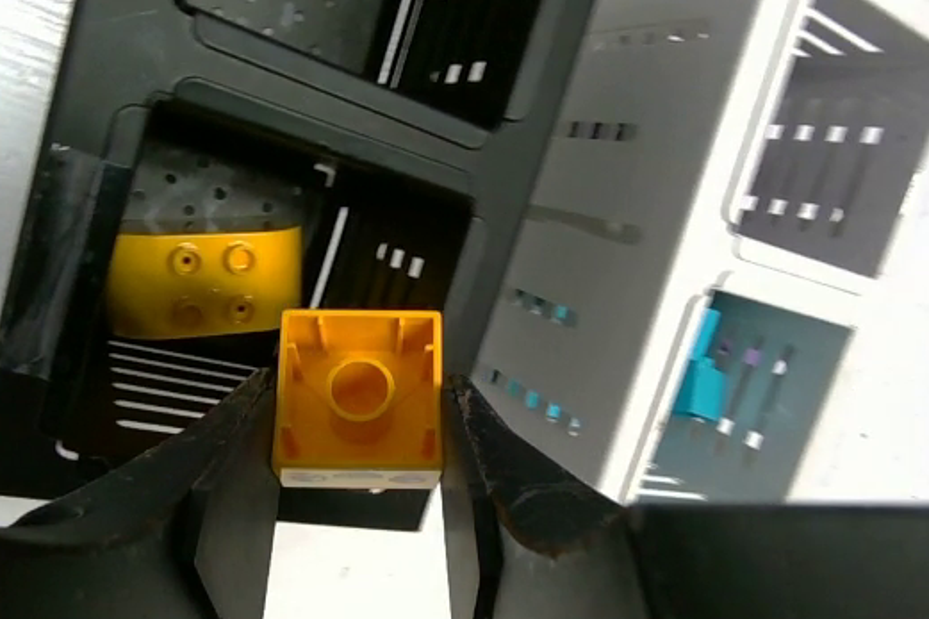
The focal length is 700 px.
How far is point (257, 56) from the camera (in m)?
0.138
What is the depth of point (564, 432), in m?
0.225
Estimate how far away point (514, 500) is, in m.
0.080
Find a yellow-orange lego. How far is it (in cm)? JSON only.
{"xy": [359, 370], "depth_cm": 13.9}
